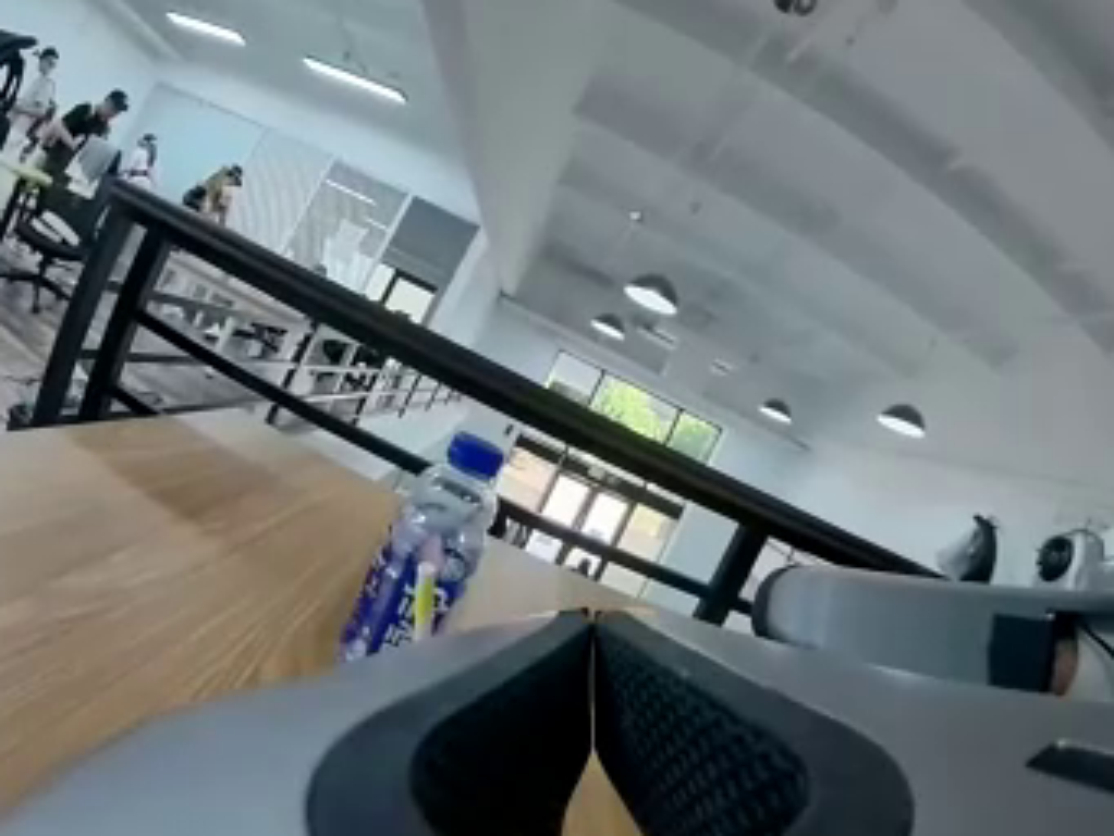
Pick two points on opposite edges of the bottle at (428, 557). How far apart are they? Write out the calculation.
Physical size ≈ 5.9 cm
Edges: (391, 539), (467, 577)
Size in the image = √((467 − 391)² + (577 − 539)²) = 85 px
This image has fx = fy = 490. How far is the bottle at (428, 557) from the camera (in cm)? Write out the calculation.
Distance from the camera = focal length × physical size ÷ size in the image = 490 × 5.9 ÷ 85 = 34.0 cm
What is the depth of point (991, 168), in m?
2.874
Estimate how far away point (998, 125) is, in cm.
251.8
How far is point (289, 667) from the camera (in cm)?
30.5
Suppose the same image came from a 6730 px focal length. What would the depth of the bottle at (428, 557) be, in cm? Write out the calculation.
Distance from the camera = focal length × physical size ÷ size in the image = 6730 × 5.9 ÷ 85 = 467.1 cm
